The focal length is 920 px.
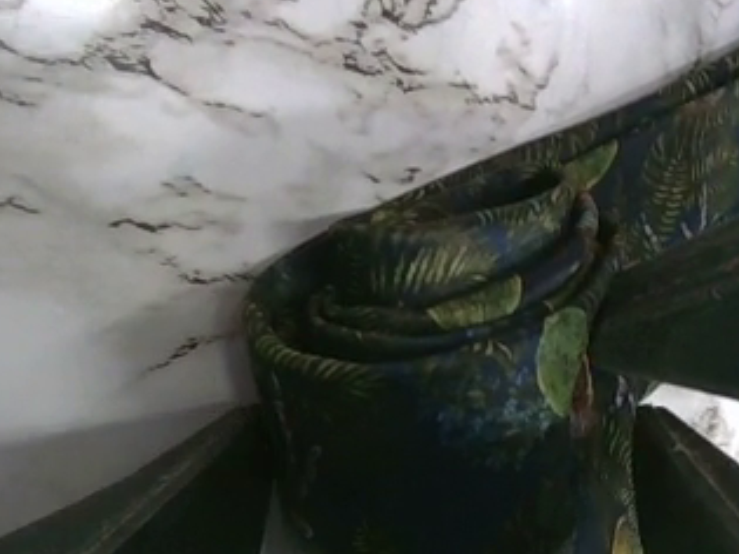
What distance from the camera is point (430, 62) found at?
0.541ft

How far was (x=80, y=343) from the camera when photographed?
0.446ft

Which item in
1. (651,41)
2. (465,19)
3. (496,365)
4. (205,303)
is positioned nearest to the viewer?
(496,365)

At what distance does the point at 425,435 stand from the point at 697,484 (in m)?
0.038

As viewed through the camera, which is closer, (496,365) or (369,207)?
(496,365)

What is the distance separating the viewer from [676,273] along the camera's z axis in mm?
145

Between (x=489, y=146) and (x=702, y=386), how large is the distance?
2.40 inches

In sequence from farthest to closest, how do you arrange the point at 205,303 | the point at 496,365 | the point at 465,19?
1. the point at 465,19
2. the point at 205,303
3. the point at 496,365

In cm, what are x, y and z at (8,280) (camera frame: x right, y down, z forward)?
(-4.8, 0.1, 12.8)

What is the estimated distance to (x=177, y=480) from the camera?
0.112m

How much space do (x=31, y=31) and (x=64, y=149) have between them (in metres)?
0.015

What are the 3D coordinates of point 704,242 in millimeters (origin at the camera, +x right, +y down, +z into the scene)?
(55, -6, 145)

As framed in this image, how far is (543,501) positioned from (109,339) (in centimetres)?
6.8

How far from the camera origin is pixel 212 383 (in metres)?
0.150

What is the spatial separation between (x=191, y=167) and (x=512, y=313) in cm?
5.2

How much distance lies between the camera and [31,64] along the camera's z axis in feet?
0.410

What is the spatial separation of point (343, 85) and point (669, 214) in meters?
0.087

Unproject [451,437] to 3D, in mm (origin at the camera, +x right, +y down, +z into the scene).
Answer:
(11, 22, 126)

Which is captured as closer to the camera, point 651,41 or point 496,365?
point 496,365

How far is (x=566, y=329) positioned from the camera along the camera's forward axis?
134 millimetres

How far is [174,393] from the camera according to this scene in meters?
0.147

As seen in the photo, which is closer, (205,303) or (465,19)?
(205,303)

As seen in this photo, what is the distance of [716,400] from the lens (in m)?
0.251
